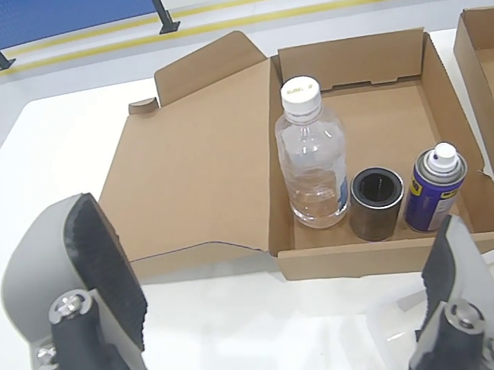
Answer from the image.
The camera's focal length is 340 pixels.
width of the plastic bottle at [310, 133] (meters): 0.061
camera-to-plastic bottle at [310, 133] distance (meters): 0.295
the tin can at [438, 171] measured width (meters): 0.040
